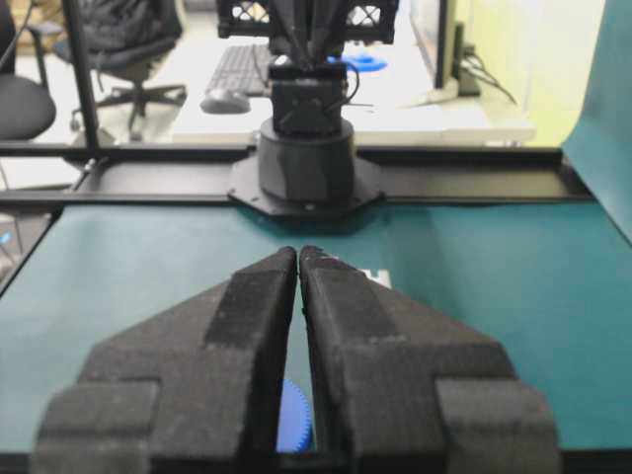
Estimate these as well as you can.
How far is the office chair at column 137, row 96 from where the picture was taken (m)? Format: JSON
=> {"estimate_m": 3.009}
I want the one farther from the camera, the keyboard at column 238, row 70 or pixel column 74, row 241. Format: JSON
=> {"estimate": "keyboard at column 238, row 70"}
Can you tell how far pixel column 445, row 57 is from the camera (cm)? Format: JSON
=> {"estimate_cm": 109.7}
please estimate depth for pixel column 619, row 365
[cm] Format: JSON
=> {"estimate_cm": 49.2}
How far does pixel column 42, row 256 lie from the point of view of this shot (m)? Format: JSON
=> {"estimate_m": 0.618}
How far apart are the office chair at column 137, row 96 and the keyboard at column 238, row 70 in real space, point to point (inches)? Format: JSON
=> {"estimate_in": 75.1}
